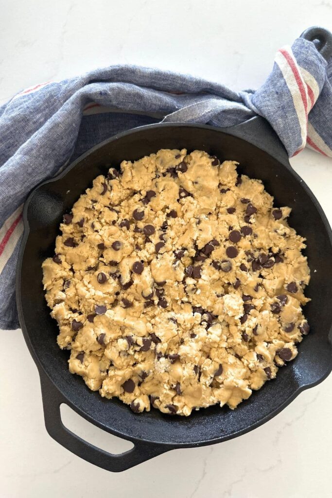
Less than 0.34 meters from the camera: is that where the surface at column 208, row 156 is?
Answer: nope
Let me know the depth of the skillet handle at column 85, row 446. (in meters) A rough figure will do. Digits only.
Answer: 0.51
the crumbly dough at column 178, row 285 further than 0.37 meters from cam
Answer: yep
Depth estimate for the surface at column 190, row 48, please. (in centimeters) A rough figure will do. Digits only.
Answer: 60
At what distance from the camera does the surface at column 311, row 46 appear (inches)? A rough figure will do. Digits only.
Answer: 21
